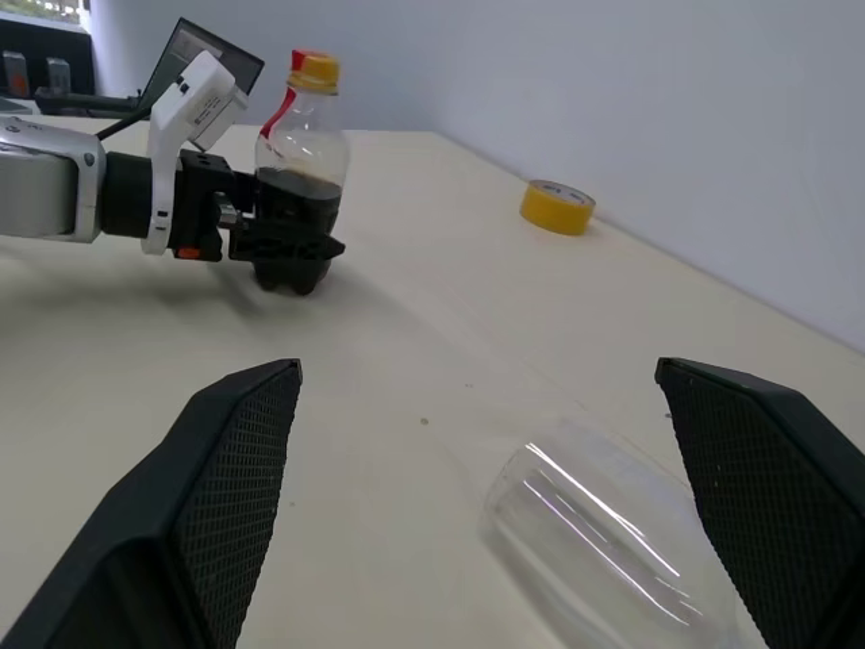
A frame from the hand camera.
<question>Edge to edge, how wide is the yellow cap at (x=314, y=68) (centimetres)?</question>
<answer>About 2.6 centimetres across.</answer>
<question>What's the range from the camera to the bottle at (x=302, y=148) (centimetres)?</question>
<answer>Close to 32.7 centimetres.</answer>
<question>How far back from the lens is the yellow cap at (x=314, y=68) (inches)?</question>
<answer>The camera is 12.1 inches from the yellow cap at (x=314, y=68).</answer>
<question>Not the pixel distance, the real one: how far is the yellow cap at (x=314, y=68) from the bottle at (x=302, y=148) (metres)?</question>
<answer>Looks like 0.046 metres.</answer>
